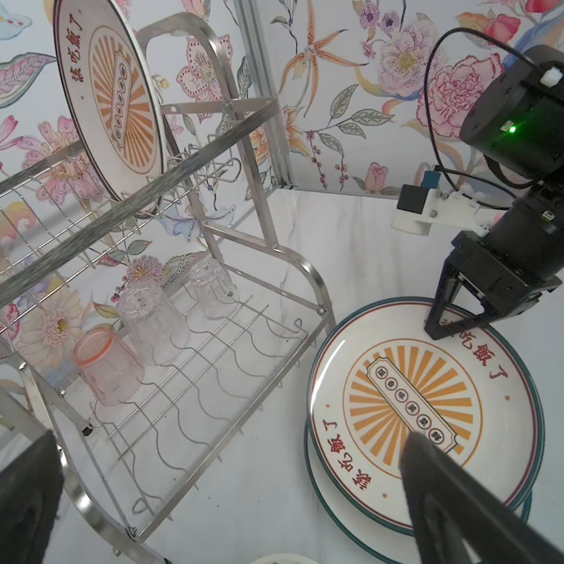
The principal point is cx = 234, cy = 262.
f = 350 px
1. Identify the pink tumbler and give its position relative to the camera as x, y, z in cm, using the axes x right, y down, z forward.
-15.6, 13.4, 45.1
